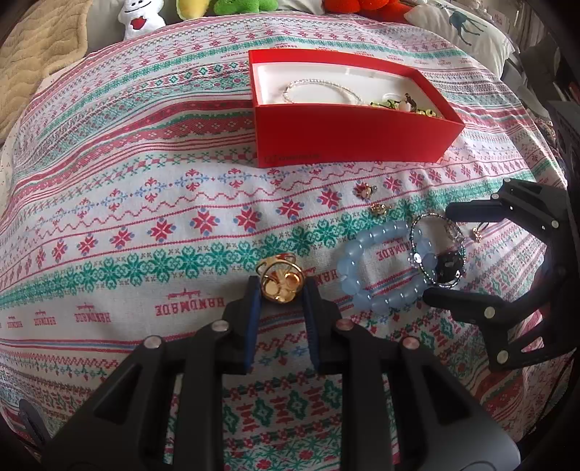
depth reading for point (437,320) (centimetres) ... 11.3
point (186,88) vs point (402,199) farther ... point (186,88)
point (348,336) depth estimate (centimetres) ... 7.1
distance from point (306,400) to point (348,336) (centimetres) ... 5.2
